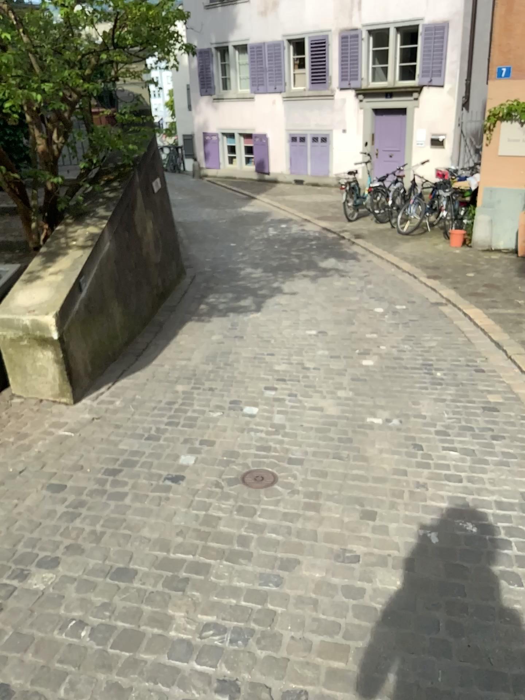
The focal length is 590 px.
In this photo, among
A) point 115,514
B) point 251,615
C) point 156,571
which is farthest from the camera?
point 115,514

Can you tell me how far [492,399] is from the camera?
3914mm

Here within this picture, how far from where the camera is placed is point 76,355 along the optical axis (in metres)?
3.78

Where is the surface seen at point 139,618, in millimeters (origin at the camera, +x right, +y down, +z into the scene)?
(-421, 952, 2020)

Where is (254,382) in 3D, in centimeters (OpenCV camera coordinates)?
(-5, 29, 417)

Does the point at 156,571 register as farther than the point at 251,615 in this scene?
Yes

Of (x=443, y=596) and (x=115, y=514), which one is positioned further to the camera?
(x=115, y=514)

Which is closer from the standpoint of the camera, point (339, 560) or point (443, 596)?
point (443, 596)

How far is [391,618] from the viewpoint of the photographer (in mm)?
2010

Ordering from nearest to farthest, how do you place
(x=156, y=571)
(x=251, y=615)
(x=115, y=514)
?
(x=251, y=615)
(x=156, y=571)
(x=115, y=514)

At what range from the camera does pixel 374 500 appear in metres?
2.71

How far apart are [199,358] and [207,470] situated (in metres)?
1.77

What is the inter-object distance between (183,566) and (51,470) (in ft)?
3.41

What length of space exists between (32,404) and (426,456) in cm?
243

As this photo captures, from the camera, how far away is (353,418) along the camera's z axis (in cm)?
360

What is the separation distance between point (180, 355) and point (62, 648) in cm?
295

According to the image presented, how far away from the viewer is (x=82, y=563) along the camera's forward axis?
90.2 inches

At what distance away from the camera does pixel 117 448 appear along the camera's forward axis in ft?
10.4

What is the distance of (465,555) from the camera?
7.64 feet

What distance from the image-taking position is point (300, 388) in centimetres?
408

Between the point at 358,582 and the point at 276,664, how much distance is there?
0.49m

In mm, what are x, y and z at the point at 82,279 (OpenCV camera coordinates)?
(-1202, -425, 3920)

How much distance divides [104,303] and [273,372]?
139cm
